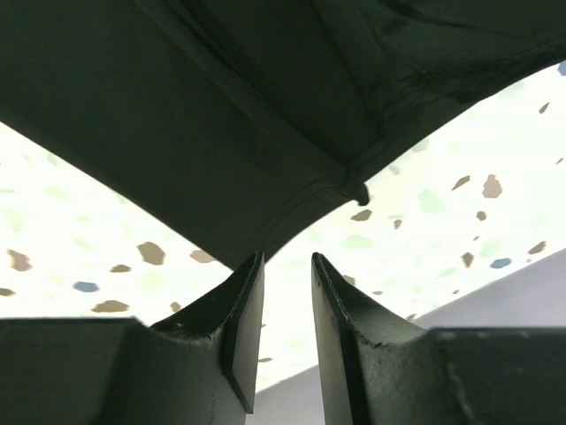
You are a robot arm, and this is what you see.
What's the camera depth reading for the point at (267,37)? Report lengths in cm.
=> About 14.4 cm
Is the point at (247,181) less than 26 cm from the camera? (Y/N)
=> Y
What's the distance to the point at (276,57) from the camera position? Report lengths in cm.
=> About 14.9 cm
Depth reading at the point at (524,70)? Report lengths in cm.
=> About 15.3 cm
